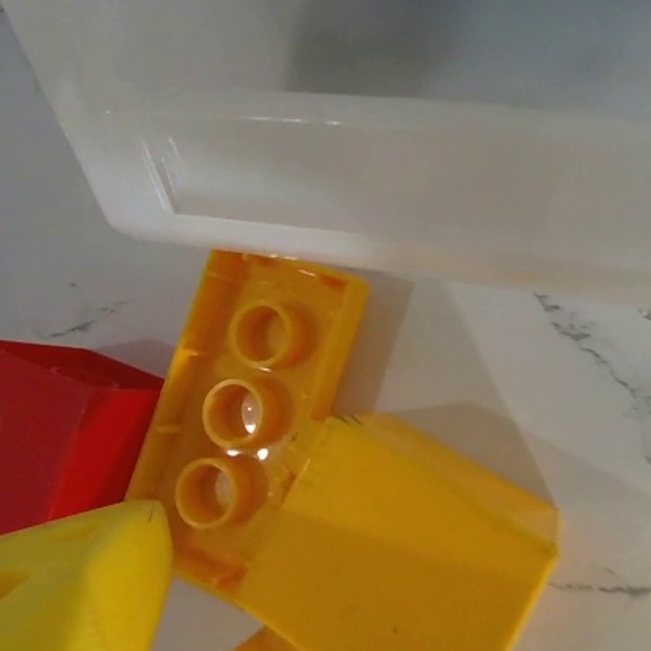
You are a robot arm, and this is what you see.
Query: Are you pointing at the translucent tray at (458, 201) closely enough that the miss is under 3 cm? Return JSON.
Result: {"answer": false}
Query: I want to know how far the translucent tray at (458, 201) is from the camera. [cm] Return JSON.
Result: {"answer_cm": 8.6}
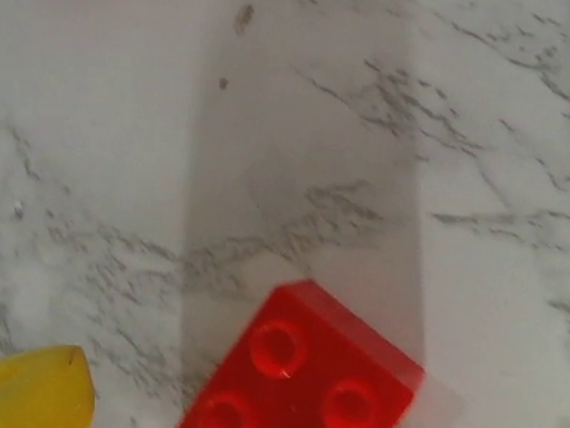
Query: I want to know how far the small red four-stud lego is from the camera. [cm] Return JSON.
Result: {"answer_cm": 10.0}
